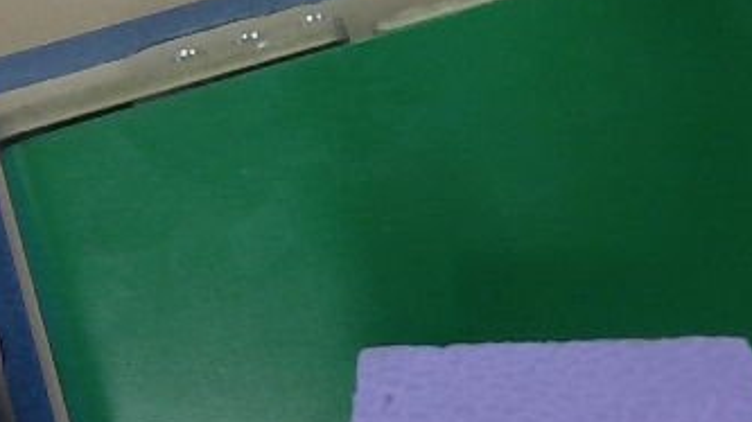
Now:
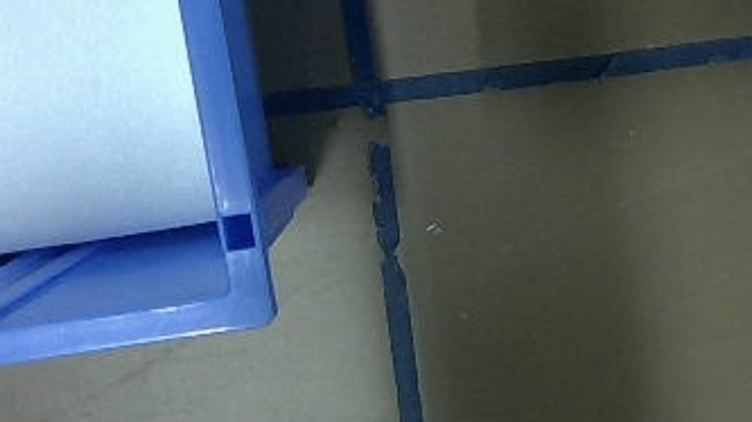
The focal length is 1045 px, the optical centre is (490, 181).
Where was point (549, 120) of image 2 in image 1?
out of view
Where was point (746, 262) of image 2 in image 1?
out of view
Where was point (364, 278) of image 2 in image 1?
out of view
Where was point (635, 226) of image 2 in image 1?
out of view
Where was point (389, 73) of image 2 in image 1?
out of view
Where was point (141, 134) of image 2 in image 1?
out of view
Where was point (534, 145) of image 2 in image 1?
out of view
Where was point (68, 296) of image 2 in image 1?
out of view
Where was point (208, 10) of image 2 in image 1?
out of view
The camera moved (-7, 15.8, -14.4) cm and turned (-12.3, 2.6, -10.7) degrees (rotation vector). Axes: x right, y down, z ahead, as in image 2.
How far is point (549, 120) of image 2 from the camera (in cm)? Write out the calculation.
Match in image 1: out of view, so can't triangulate
Depth ≈ 44.8 cm
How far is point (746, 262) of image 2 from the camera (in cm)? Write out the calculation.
Match in image 1: out of view, so can't triangulate
Depth ≈ 46.0 cm
